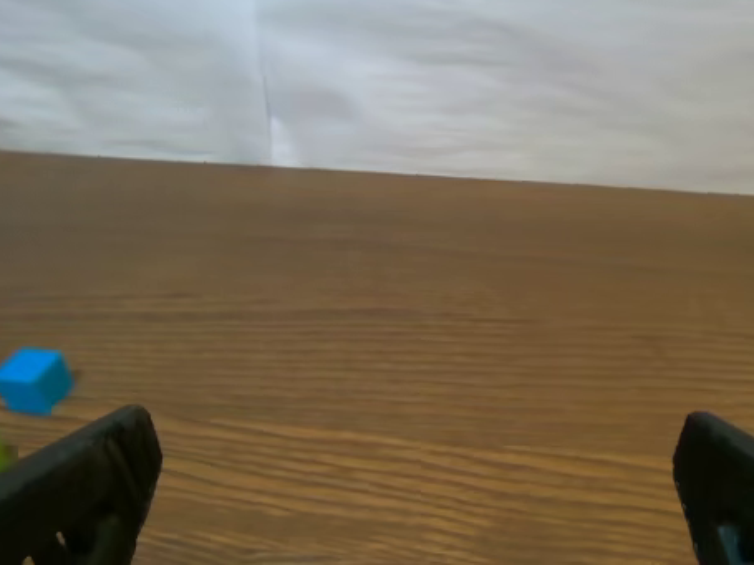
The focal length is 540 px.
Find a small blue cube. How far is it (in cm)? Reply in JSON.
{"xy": [30, 381], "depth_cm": 31.2}
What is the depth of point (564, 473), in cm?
29.2
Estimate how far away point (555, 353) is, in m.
0.38
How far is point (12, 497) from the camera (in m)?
0.07
